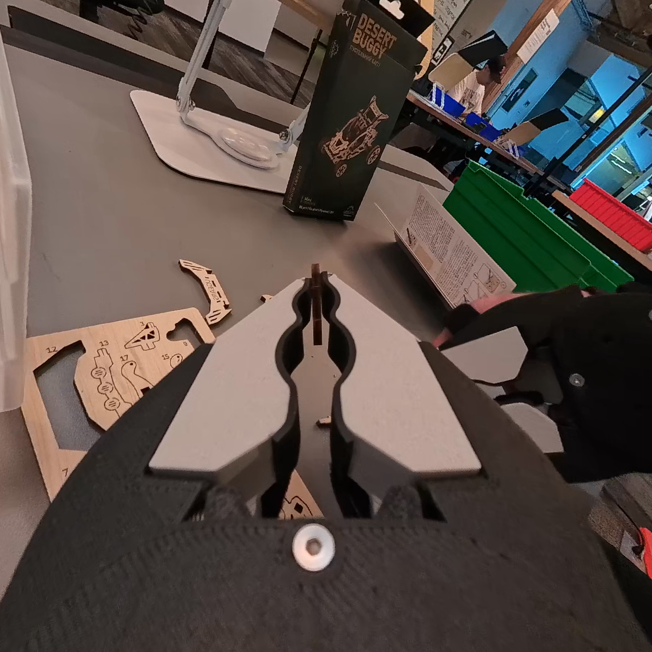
[INFO] distance to pixel x=368, y=145 minus distance to pixel x=526, y=436: 28 cm.
[INFO] pixel x=237, y=440 z-depth: 7 cm.
[INFO] line length pixel x=219, y=117 to pixel x=6, y=455: 44 cm.
[INFO] larger camera distance pixel x=64, y=247 or pixel x=6, y=455: Pixel x=64, y=247.
